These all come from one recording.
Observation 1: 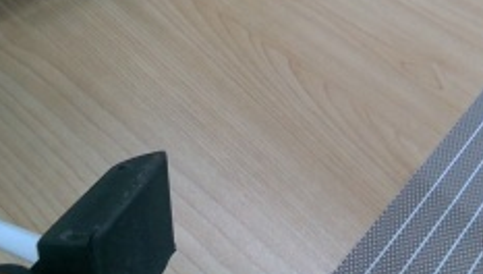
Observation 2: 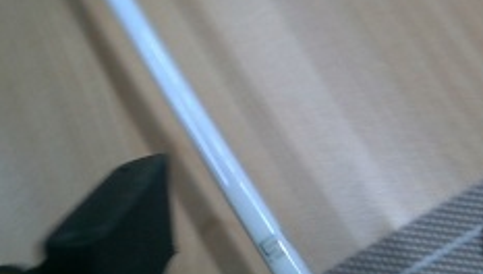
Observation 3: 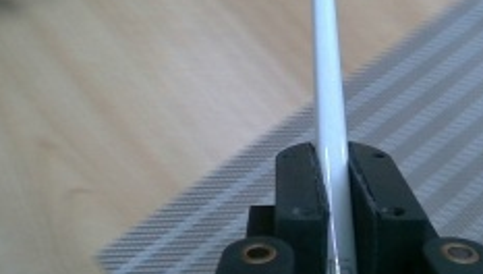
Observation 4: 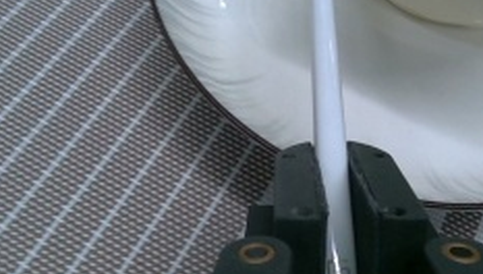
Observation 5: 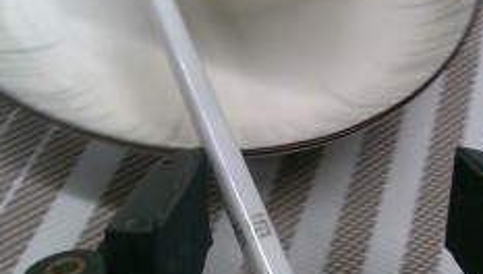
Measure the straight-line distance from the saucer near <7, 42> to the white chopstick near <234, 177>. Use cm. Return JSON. {"estimate_cm": 8.6}
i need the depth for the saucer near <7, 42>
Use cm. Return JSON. {"estimate_cm": 13.7}
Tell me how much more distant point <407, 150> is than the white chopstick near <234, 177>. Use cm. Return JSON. {"estimate_cm": 5.3}
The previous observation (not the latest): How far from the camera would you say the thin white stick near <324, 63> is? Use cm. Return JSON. {"estimate_cm": 13.0}
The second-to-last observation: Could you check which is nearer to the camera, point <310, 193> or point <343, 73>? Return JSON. {"estimate": "point <310, 193>"}
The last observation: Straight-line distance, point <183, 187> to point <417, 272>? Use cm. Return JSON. {"estimate_cm": 8.6}
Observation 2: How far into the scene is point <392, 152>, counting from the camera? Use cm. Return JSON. {"estimate_cm": 14.4}
